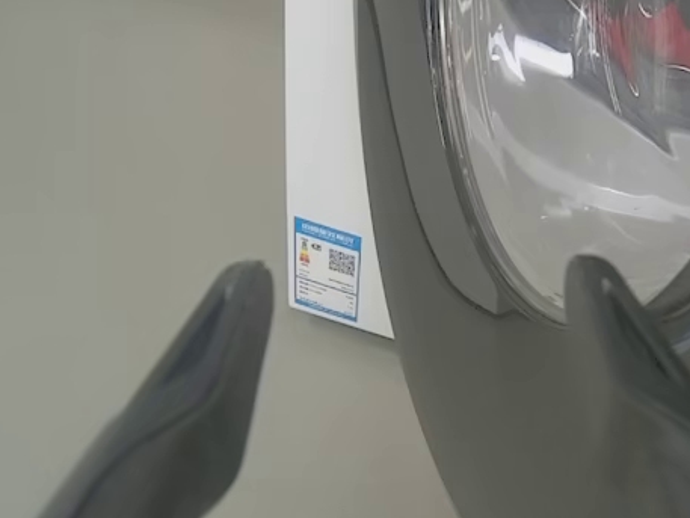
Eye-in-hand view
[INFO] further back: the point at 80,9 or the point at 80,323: The point at 80,9.
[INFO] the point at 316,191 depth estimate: 652 mm.
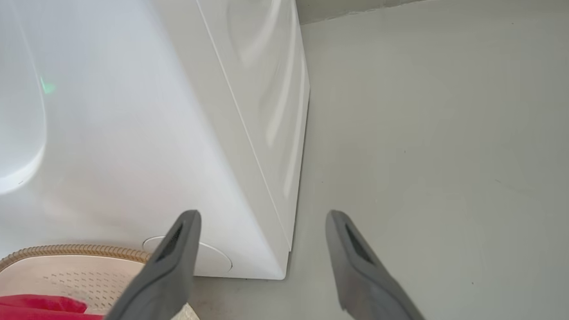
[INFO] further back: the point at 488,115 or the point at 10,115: The point at 488,115.
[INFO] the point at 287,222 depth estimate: 424 mm.
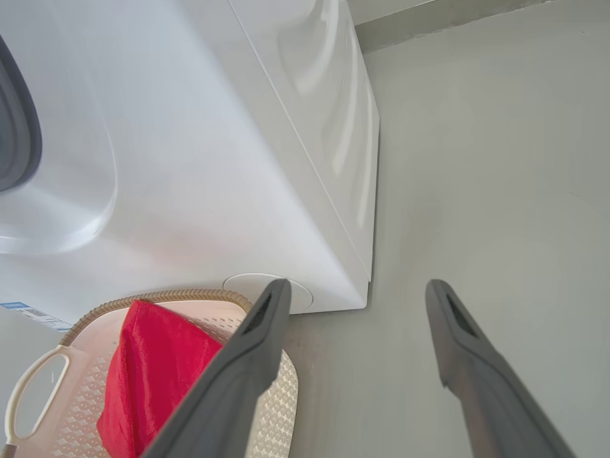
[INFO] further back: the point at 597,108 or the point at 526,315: The point at 597,108.
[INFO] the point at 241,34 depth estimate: 247 mm.
